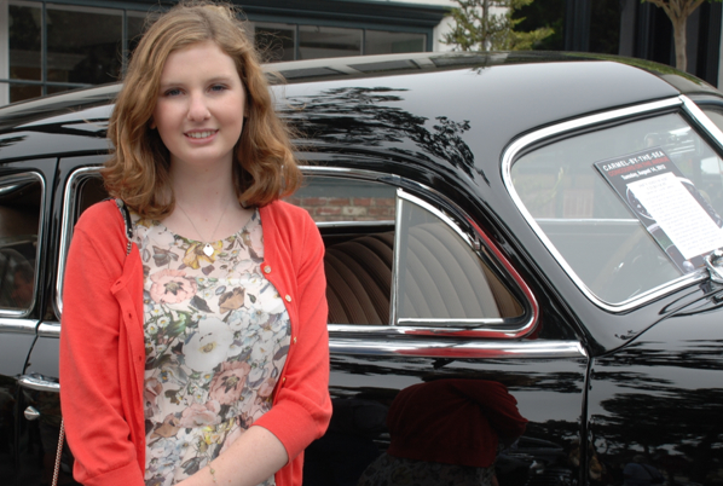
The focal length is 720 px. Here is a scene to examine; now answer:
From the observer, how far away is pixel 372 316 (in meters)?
2.20

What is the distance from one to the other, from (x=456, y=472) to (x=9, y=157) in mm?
1500

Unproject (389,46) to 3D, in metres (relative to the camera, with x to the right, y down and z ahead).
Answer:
(0.33, -2.30, 8.43)

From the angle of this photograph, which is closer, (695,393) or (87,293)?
(87,293)

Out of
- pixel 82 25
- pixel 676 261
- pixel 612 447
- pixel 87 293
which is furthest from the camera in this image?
pixel 82 25

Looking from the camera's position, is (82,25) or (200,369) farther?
(82,25)

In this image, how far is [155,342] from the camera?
1.34m

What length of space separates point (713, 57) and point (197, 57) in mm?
11358

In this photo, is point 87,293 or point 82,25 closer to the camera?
point 87,293

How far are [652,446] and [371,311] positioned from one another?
92cm

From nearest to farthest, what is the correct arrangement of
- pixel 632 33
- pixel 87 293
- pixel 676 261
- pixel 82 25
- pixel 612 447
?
pixel 87 293 → pixel 612 447 → pixel 676 261 → pixel 82 25 → pixel 632 33

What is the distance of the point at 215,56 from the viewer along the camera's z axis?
142cm

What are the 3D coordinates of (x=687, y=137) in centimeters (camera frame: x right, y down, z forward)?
(96, -31, 212)

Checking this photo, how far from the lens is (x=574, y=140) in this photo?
6.35 feet

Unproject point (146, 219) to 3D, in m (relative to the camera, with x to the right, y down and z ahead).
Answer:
(-0.43, -0.05, 1.42)

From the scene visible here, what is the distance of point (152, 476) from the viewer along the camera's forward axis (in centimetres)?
136

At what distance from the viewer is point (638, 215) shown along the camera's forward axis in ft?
6.34

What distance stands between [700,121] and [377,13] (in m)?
6.52

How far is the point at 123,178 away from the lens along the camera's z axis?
1.41 meters

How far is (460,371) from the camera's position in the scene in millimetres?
1671

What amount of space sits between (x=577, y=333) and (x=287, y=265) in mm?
721

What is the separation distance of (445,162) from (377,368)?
534mm

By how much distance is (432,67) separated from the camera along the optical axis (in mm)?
2220
